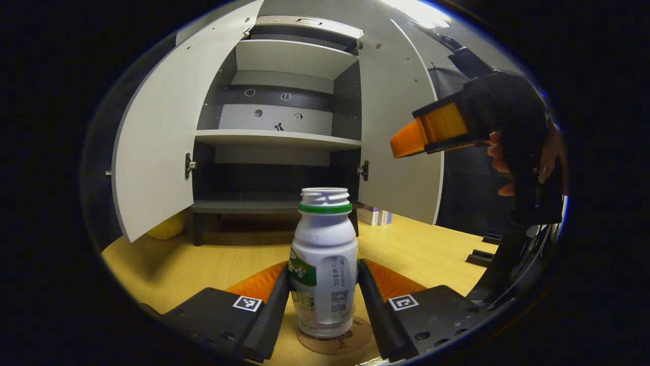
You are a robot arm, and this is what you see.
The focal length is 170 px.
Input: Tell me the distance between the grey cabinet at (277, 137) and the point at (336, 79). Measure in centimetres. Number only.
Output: 56.0
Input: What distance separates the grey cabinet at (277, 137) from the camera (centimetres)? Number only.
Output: 37.9
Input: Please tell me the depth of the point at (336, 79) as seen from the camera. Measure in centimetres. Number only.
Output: 64.4
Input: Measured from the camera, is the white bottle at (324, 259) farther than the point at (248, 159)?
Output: No.
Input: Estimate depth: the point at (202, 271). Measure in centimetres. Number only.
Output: 22.7
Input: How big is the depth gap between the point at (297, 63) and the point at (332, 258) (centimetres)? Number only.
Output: 42.7
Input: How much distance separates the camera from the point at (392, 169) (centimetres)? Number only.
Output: 34.5
